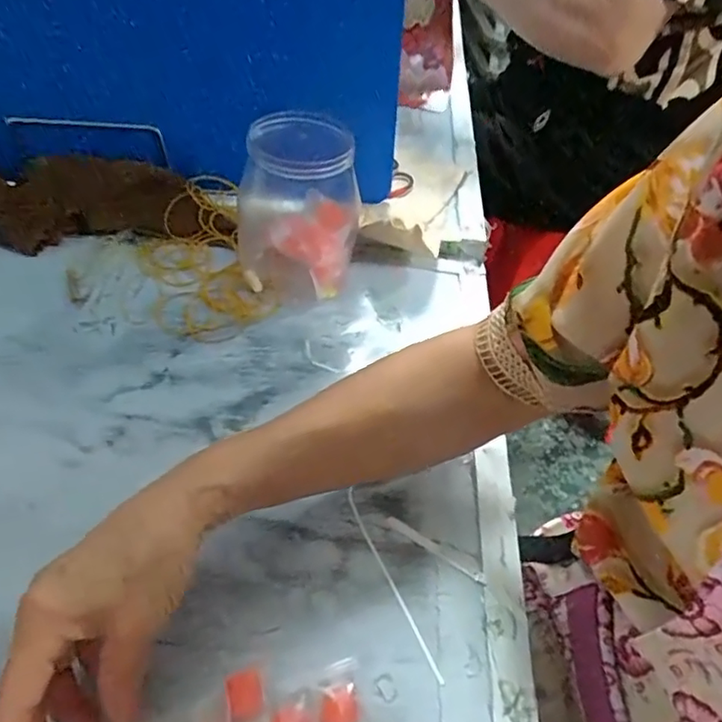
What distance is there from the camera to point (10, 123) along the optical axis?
54.1 centimetres

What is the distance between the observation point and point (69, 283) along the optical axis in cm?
50.7

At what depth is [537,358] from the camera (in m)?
0.311

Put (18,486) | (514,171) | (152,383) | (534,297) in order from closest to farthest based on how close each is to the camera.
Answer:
1. (534,297)
2. (18,486)
3. (152,383)
4. (514,171)

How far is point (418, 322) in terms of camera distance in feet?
1.688

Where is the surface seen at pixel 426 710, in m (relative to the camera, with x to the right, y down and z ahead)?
(0.036, 0.192, 0.320)

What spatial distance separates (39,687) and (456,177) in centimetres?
55.6

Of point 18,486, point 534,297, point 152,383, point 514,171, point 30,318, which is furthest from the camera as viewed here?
point 514,171

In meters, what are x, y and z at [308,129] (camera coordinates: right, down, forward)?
(-0.043, -0.189, 0.477)

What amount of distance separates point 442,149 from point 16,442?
1.708 ft

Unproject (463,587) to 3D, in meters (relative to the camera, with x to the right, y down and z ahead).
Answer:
(0.064, 0.140, 0.361)

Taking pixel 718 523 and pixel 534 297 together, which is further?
pixel 534 297

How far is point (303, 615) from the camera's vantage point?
353 mm

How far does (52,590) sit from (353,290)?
33.1cm

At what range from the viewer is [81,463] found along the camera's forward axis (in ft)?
1.352

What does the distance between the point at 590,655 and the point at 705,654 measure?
117 mm

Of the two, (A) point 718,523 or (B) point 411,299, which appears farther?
(B) point 411,299

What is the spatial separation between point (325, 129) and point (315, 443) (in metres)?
0.283

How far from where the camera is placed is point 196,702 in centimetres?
32.0

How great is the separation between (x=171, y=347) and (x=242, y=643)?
23.5 centimetres

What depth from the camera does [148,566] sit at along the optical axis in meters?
0.286

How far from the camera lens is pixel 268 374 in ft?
1.503

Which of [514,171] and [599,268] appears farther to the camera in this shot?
[514,171]
